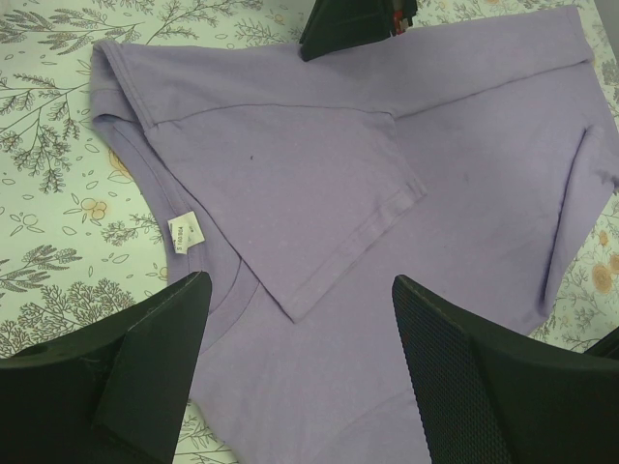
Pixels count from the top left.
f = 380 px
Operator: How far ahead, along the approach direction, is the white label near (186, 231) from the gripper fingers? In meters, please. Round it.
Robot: 0.10m.
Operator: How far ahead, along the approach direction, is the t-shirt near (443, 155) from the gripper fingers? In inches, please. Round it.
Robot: 10in in the pointing direction.
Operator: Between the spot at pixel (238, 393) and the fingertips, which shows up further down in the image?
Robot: In the image, the spot at pixel (238, 393) appears further down.
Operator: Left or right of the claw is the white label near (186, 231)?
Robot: Left for the white label near (186, 231).
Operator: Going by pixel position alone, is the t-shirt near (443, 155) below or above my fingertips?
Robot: In the image, the t-shirt near (443, 155) is above the fingertips.
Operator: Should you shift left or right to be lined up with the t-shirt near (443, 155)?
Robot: Right, judging by the image.
